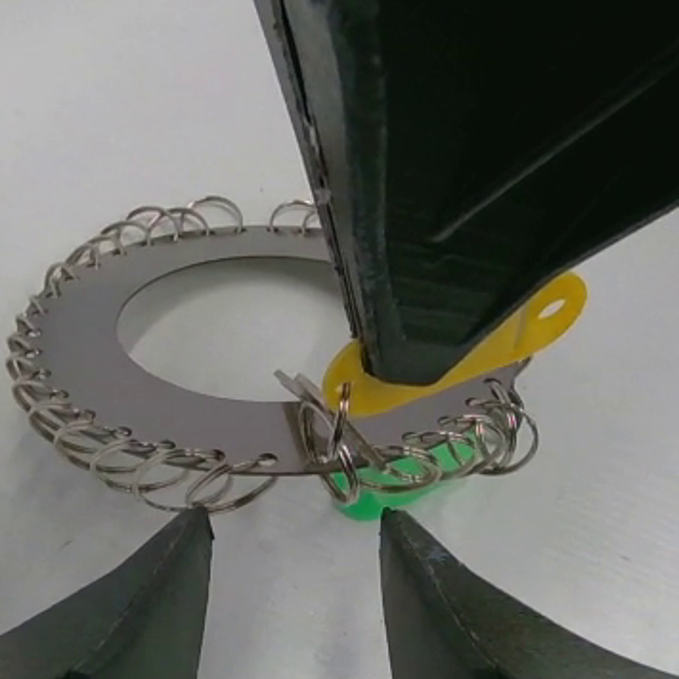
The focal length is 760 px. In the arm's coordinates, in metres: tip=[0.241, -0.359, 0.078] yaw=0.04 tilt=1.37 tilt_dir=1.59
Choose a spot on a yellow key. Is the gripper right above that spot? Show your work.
Yellow key: at (536, 324)
Where the gripper would land: (278, 534)
Gap right in the image ≈ 0.043 m
Gap up in the image ≈ 0.025 m
Image right, in the arm's axes = (cos(yaw), sin(yaw)) = (cos(0.04), sin(0.04)) = (0.999, 0.040)
Image up, in the arm's axes = (-sin(yaw), cos(yaw)) = (-0.040, 0.999)
Move = gap right × image right + gap up × image up = 0.043 × (0.999, 0.040) + 0.025 × (-0.040, 0.999) = (0.042, 0.027) m
Goal = tip + move = (0.241, -0.359) + (0.042, 0.027) = (0.283, -0.332) m
Distance to move = √(0.042² + 0.027²) = 0.050 m
Lined up (within 0.02 m)? 0.050 ≥ 0.02, so no
